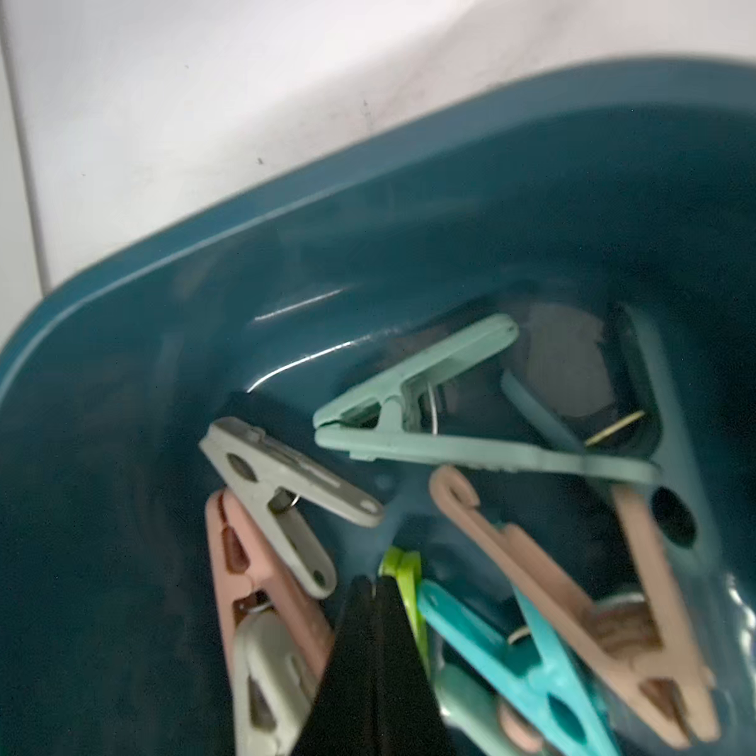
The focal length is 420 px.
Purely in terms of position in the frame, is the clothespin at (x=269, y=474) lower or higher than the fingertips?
higher
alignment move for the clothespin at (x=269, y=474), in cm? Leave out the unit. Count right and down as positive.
-2.9, -1.0
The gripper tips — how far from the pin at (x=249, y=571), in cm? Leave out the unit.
4.2
